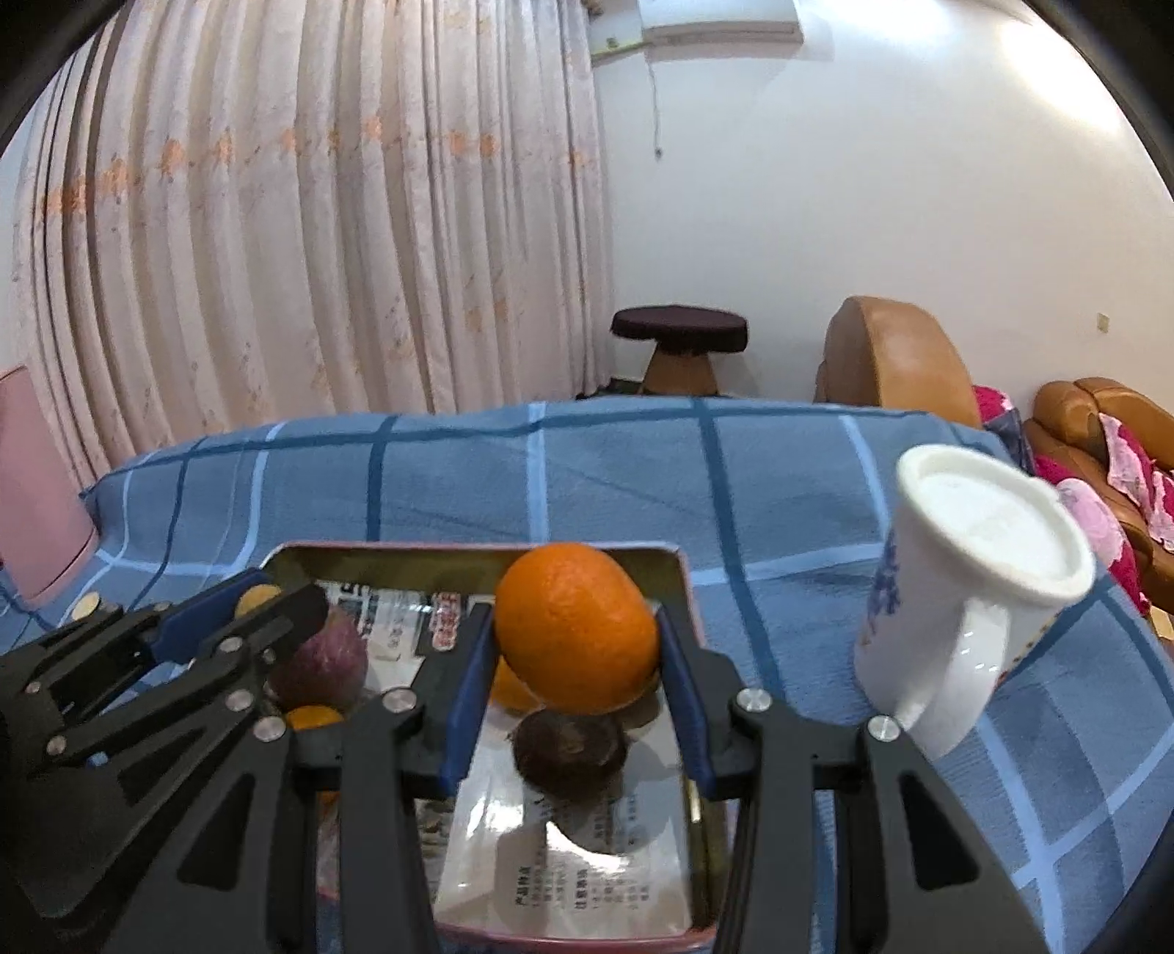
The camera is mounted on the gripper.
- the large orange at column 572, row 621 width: 3.6 cm.
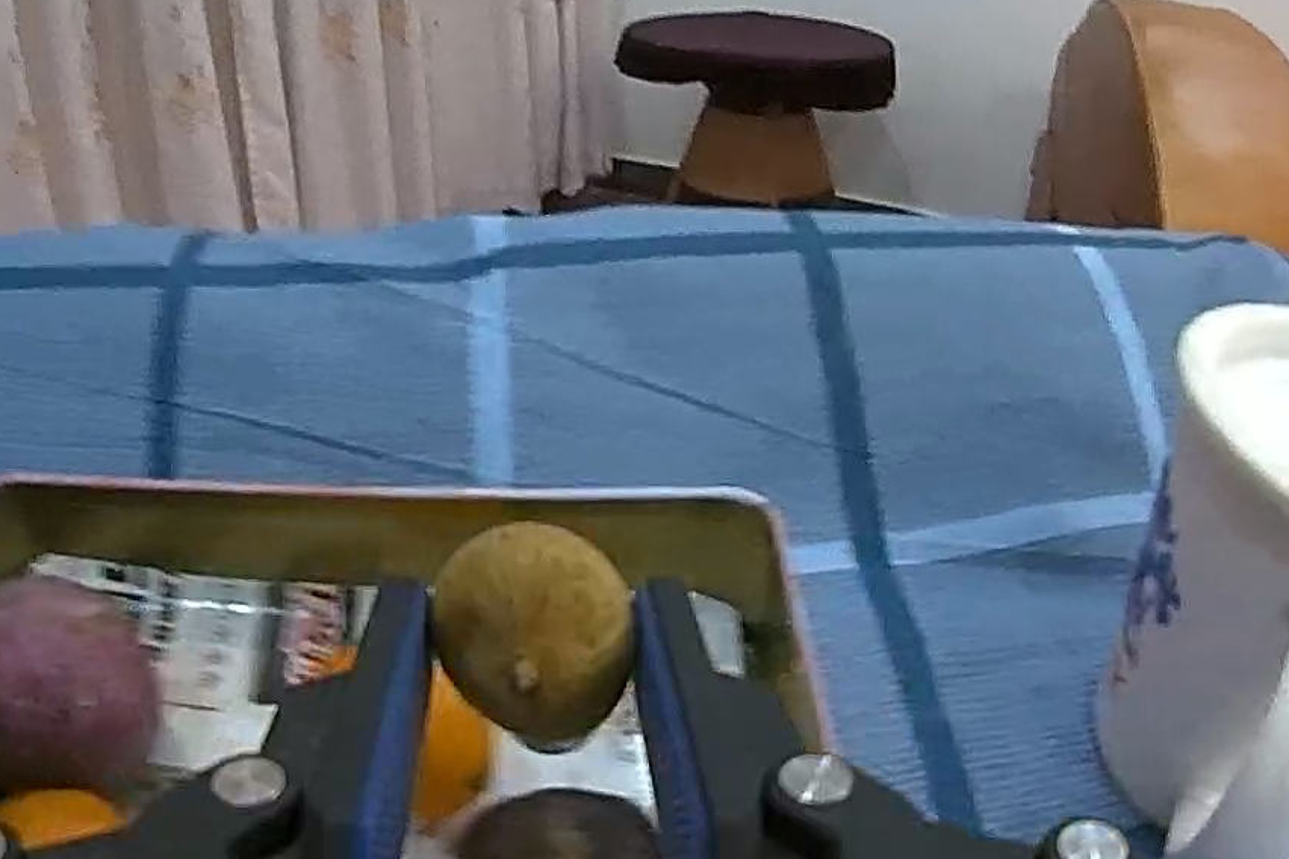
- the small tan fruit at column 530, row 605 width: 2.8 cm.
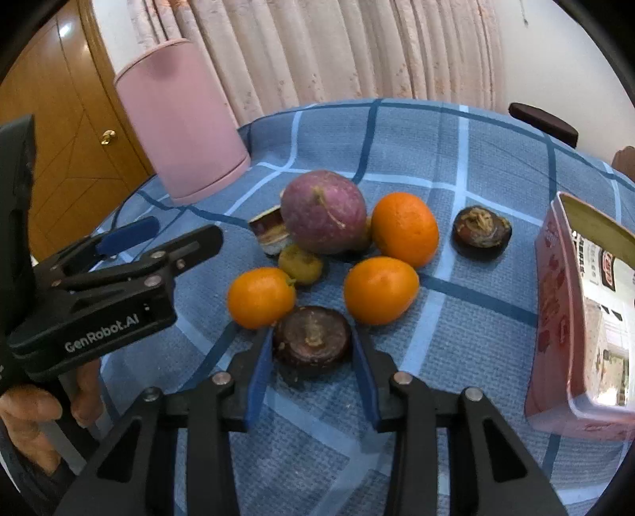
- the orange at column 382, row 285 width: 3.8 cm.
